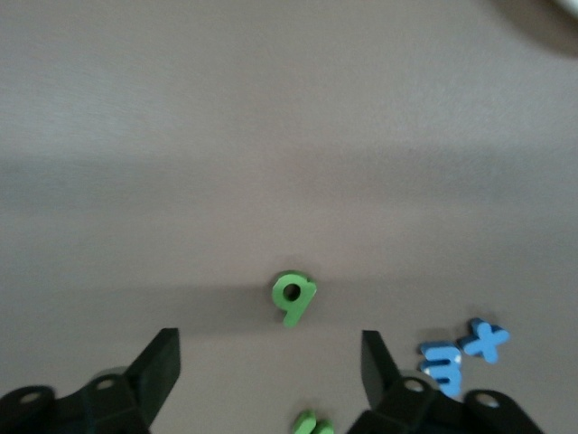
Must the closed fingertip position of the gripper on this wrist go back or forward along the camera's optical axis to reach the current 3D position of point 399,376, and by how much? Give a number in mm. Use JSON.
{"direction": "back", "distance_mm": 49}

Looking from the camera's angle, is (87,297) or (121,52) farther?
(87,297)

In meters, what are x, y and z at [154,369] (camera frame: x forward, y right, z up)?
(0.126, -0.050, -0.054)

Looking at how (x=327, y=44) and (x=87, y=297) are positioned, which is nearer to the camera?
(x=327, y=44)

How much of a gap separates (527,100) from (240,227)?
0.594ft

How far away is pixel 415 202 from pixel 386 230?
0.94 inches

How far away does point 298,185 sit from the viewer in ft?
0.672

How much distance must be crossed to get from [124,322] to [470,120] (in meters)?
0.242

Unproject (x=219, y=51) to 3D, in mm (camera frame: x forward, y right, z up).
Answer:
(188, -39, 91)

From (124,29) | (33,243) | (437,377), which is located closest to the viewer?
(124,29)

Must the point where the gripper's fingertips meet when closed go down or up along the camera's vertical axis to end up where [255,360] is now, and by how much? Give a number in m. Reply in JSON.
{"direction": "down", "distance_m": 0.029}

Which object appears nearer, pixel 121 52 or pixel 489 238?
pixel 121 52

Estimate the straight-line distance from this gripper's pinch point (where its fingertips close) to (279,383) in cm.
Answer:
8.2

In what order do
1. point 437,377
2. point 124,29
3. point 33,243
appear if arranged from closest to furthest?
point 124,29 → point 33,243 → point 437,377

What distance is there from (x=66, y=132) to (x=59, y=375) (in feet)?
0.508

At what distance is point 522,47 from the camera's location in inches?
7.56

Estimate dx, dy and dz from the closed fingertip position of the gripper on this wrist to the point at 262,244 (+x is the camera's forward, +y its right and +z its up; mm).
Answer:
(47, -7, 48)

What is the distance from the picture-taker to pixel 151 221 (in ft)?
0.677

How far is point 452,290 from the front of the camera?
0.727 feet

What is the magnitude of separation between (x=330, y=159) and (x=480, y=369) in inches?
6.86

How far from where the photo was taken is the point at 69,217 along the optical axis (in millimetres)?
204

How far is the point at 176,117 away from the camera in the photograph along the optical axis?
0.639 ft

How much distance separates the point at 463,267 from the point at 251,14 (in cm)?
19.3

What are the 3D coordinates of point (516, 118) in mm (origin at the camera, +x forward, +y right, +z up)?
(200, 129, 59)

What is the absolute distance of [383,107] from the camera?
0.646 feet

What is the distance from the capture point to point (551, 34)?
0.191 metres

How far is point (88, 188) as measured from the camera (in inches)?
7.92
